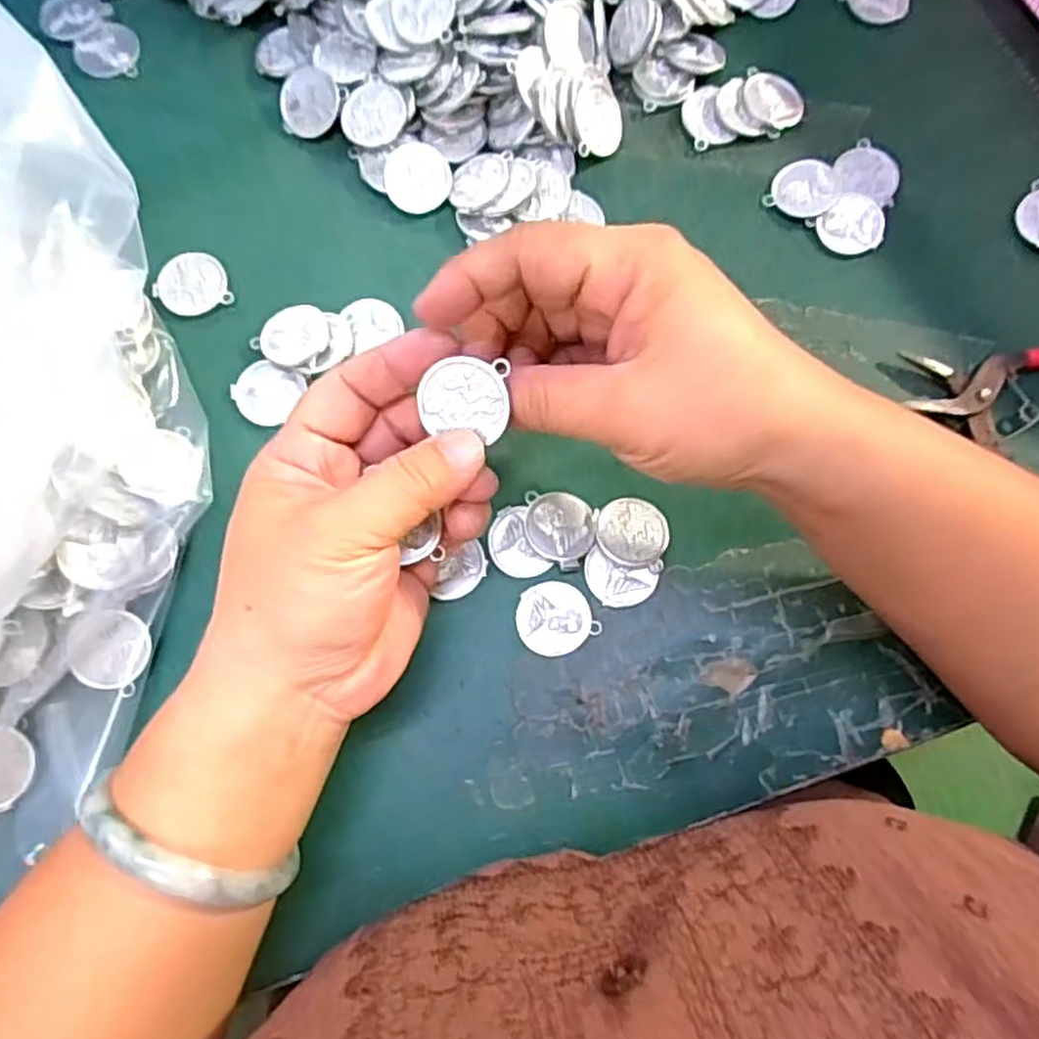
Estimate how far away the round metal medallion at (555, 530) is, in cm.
30.3
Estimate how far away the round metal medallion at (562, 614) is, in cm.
29.7
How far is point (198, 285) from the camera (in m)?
0.325
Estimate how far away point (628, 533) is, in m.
0.301
